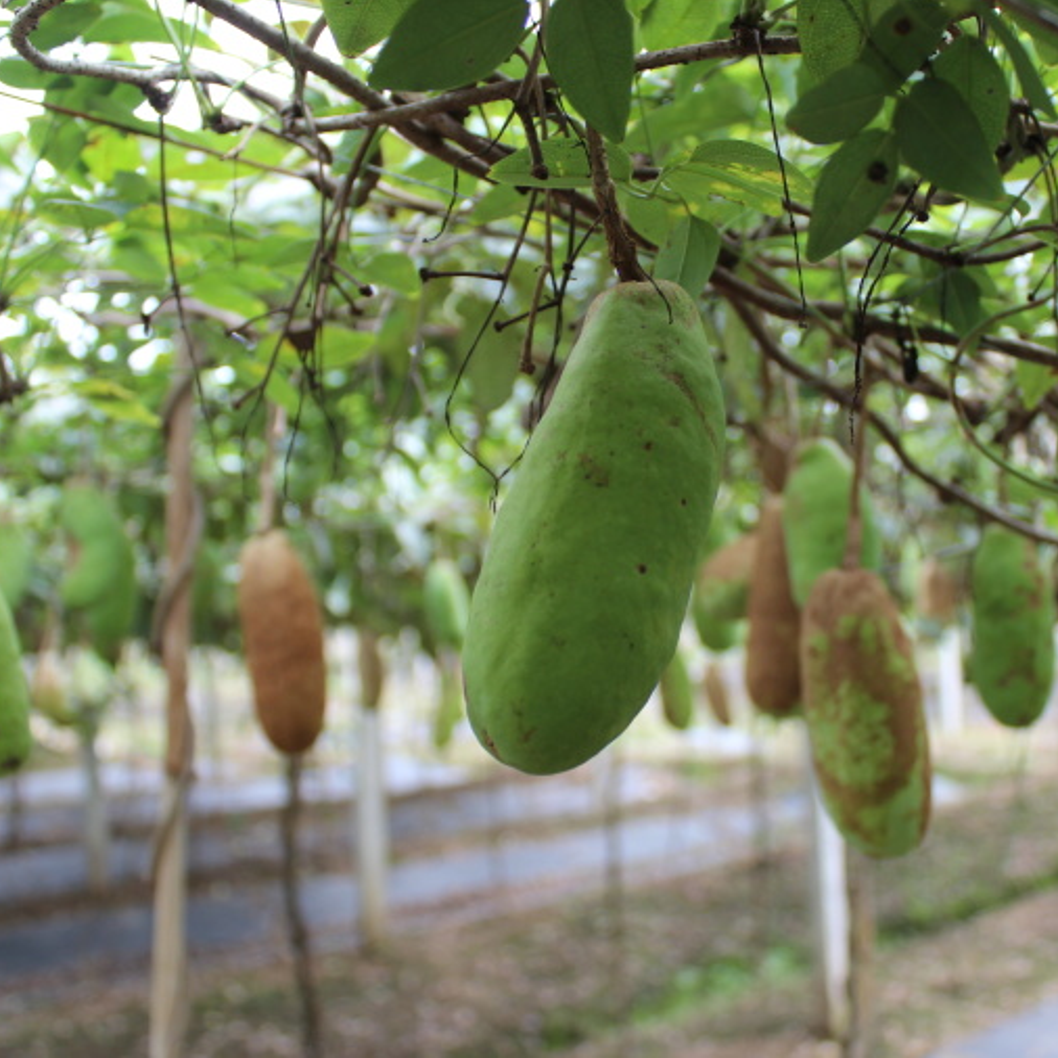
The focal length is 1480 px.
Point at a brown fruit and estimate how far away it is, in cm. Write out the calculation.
Position in the image: (866, 714)
Endpoints: (839, 569), (889, 856)
Apparent size = sqrt((889 - 839)**2 + (856 - 569)**2) = 291 px
Real size ~ 14.2 cm
Depth = focal length * real size / apparent size = 1480 * 14.2 / 291 = 72.2 cm
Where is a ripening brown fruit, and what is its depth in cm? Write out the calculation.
Position in the image: (283, 640)
Endpoints: (266, 532), (297, 751)
Apparent size = sqrt((297 - 266)**2 + (751 - 532)**2) = 221 px
Real size ~ 14.1 cm
Depth = focal length * real size / apparent size = 1480 * 14.1 / 221 = 94.4 cm
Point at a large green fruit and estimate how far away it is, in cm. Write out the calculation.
Position in the image: (596, 536)
Endpoints: (525, 770), (672, 285)
Apparent size = sqrt((672 - 525)**2 + (770 - 285)**2) = 507 px
Real size ~ 16.3 cm
Depth = focal length * real size / apparent size = 1480 * 16.3 / 507 = 47.6 cm
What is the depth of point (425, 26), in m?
0.463
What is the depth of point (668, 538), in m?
0.481
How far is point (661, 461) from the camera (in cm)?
48.7
